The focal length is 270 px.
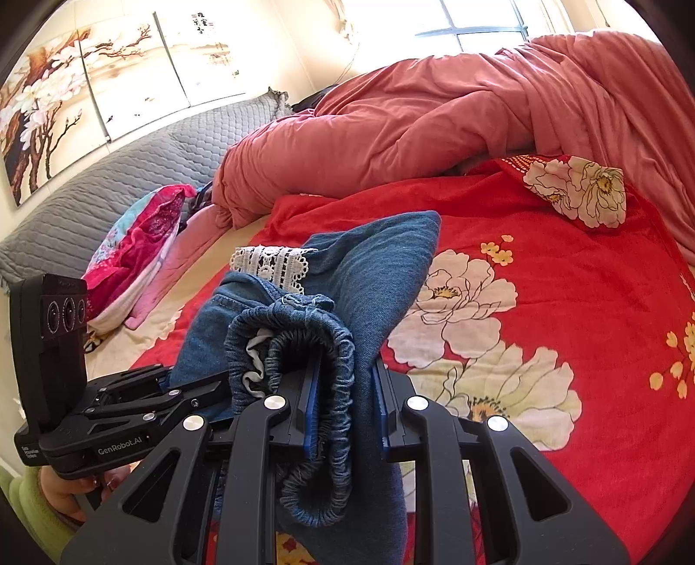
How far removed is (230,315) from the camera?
0.164 metres

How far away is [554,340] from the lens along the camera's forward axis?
17.6 centimetres

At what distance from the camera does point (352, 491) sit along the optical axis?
82mm

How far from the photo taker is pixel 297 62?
80.30 inches

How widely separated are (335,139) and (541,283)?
0.460 m

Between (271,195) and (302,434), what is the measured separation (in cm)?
71.3

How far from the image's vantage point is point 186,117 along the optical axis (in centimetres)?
118.9

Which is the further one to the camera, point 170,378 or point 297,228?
point 297,228

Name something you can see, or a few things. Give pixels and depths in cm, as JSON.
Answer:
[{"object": "gathered elastic waistband", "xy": [341, 377], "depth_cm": 9.4}]

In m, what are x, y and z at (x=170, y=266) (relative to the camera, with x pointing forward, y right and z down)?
(0.732, -0.568, -0.063)

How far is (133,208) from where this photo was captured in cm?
70.8

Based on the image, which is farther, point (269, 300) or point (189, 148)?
point (189, 148)

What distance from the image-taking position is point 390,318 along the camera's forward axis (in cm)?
11.9

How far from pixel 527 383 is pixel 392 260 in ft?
0.490

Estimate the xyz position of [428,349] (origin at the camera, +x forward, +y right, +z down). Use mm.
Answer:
(229, 76, 58)

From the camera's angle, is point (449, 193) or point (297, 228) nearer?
point (449, 193)

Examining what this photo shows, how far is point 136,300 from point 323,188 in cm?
62.1

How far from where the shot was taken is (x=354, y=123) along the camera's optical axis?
47.7 cm
